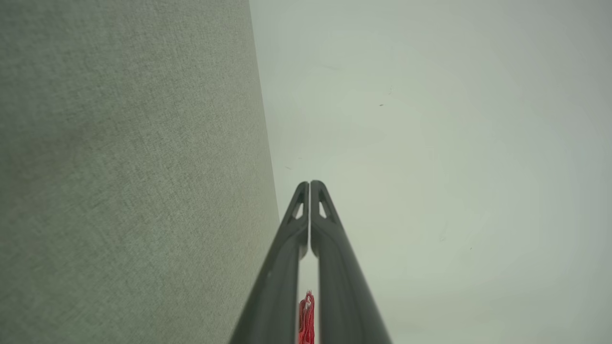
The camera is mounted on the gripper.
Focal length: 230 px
Check whether the distance from the camera to pixel <521, 113> is below 10 inches.
no
How far off is pixel <521, 113> from pixel <497, 30>? Roughly is fine.
6 inches
Say the depth of pixel <497, 30>. Roughly is fine.
14 inches
